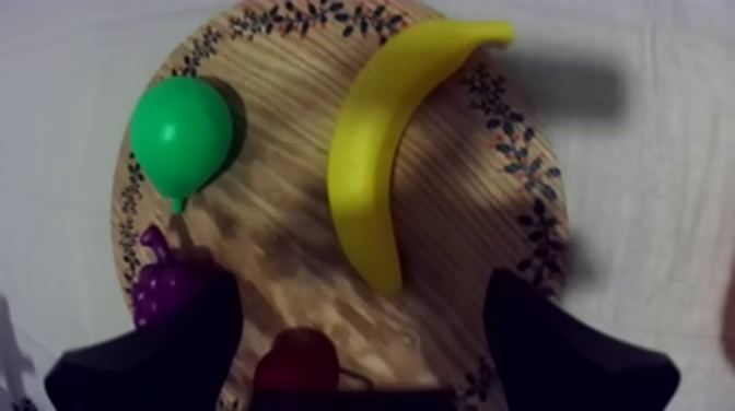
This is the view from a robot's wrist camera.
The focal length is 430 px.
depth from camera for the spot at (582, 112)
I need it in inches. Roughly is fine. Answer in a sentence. The distance from the camera to the spot at (582, 112) is 8 inches.
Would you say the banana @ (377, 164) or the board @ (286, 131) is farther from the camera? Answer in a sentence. Ranking the banana @ (377, 164) and the board @ (286, 131) by depth, the farther comes out as the board.
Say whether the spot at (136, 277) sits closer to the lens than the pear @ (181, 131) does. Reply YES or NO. NO
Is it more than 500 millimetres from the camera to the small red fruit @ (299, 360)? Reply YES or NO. NO
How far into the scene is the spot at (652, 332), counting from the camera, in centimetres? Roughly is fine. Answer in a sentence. The estimated depth of the spot at (652, 332) from the camera is 20 centimetres.
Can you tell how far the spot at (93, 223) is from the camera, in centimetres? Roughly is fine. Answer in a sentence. The range from the camera to the spot at (93, 223) is 30 centimetres.
